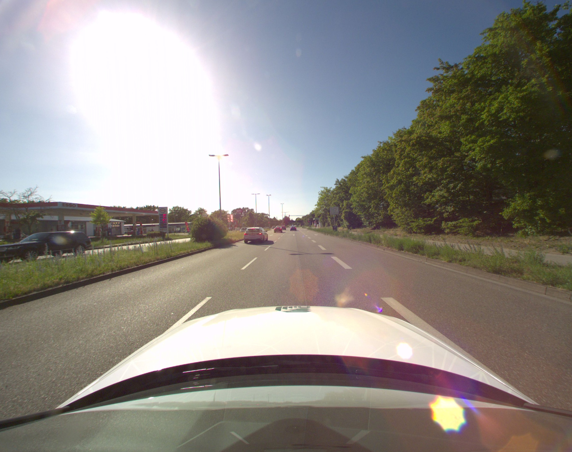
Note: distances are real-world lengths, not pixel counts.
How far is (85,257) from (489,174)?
735 inches

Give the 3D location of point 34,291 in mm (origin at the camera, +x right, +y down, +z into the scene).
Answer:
(-5650, 1449, 4729)

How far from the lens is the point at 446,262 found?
746cm

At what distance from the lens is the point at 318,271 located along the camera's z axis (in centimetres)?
689

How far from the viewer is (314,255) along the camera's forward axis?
1081 centimetres

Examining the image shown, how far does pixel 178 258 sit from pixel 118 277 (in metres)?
3.74

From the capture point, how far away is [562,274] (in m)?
4.64

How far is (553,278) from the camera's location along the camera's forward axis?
468 cm

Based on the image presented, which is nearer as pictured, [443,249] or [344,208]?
[443,249]

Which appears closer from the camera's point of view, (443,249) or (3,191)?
(443,249)

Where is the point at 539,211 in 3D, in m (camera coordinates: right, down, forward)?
(10.84, -0.55, 9.31)

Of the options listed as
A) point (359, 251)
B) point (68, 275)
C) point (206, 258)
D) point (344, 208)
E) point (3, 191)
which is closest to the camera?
point (68, 275)

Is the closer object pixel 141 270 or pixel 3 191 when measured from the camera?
pixel 141 270

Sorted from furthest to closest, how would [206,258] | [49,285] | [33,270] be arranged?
1. [206,258]
2. [33,270]
3. [49,285]

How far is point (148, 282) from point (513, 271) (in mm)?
9654

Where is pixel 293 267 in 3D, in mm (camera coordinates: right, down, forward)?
(119, 1504, 7641)

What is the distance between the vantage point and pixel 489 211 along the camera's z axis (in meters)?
12.4

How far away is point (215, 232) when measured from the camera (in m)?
18.5

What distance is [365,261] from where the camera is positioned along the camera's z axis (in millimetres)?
8732

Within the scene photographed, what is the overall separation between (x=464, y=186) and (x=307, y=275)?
11774 mm

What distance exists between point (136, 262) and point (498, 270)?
11.6 meters

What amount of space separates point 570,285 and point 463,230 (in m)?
10.0

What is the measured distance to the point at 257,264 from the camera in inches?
326
